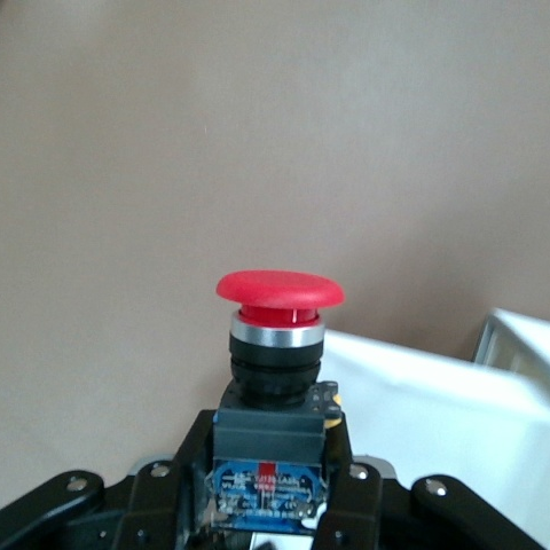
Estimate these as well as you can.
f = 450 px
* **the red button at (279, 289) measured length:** 3.6 cm.
